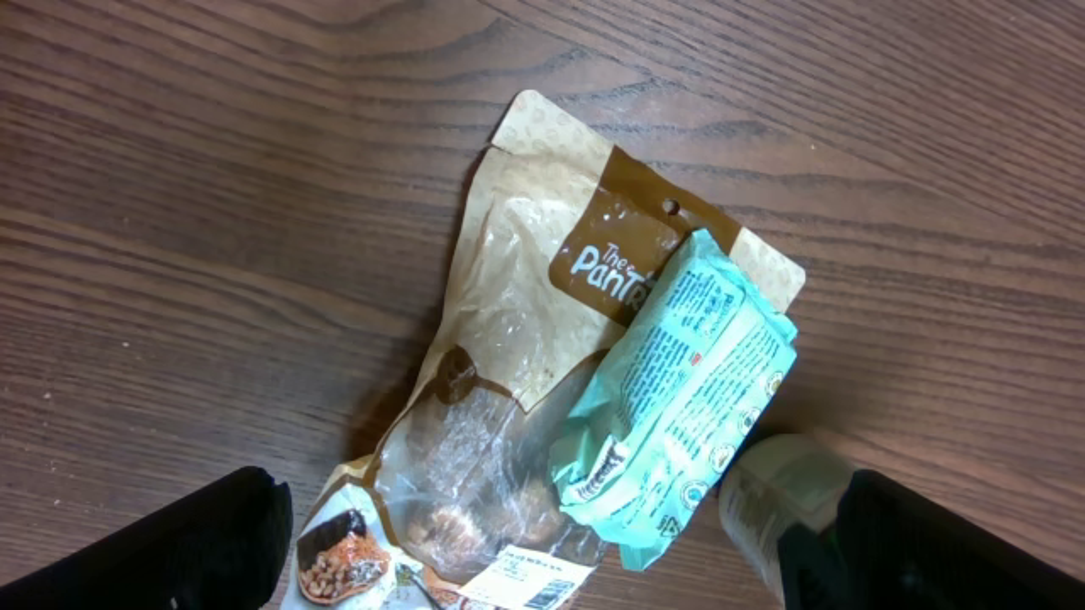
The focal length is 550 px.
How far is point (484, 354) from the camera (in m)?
0.21
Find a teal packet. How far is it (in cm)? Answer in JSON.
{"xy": [684, 383], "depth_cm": 21.4}
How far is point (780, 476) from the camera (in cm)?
23.5
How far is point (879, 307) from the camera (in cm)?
26.6
